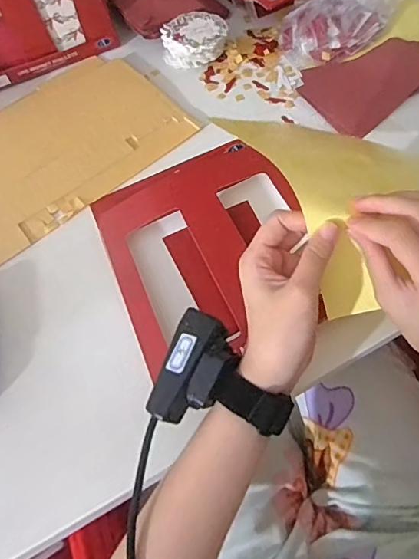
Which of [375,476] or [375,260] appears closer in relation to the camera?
[375,260]

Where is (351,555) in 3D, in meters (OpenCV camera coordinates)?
(0.126, 0.228, 0.437)

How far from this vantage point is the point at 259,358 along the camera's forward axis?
31.4 centimetres

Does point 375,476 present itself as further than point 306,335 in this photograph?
Yes

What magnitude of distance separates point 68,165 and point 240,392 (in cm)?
34.6

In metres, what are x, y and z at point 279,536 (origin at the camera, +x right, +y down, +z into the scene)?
(0.069, 0.224, 0.469)

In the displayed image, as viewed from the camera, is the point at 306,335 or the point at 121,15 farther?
the point at 121,15

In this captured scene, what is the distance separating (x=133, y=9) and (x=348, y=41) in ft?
0.972

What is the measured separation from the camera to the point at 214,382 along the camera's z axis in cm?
31.3

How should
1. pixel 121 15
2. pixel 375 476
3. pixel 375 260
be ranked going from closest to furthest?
pixel 375 260 → pixel 375 476 → pixel 121 15

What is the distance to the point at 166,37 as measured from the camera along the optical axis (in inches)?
21.65

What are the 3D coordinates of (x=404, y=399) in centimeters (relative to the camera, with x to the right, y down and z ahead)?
(19.2, 11.3, 46.3)

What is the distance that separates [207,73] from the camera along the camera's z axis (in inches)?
22.71

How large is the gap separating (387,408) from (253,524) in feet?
0.528

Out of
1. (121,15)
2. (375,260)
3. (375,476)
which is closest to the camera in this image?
(375,260)

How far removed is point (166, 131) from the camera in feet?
1.761

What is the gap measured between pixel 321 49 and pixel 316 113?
108 millimetres

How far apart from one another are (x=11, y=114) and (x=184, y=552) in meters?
0.517

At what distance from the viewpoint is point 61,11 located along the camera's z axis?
0.562 meters

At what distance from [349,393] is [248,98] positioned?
35.6 cm

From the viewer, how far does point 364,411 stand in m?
0.477

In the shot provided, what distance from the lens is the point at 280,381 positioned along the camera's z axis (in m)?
0.313

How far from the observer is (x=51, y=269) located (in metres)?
0.482
